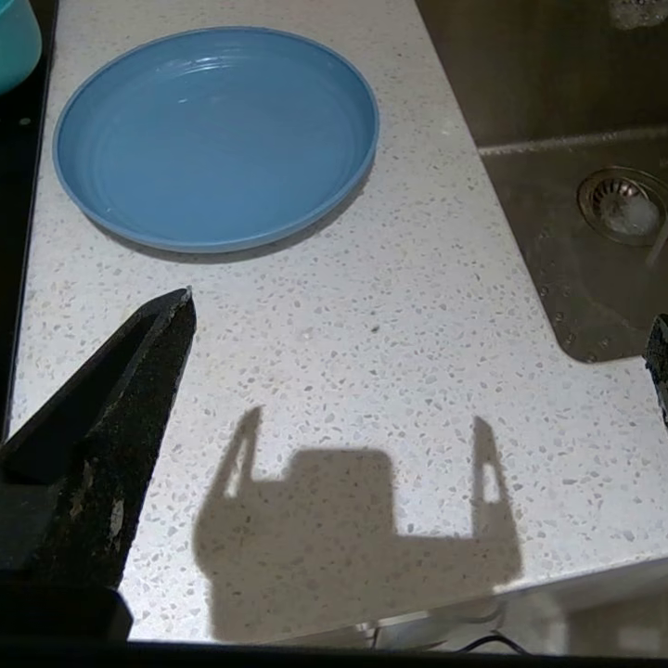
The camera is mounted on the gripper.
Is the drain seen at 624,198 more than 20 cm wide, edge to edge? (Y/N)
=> N.
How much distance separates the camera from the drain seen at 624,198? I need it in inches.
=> 28.0
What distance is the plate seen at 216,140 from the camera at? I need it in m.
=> 0.401
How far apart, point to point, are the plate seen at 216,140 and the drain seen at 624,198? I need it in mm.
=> 510
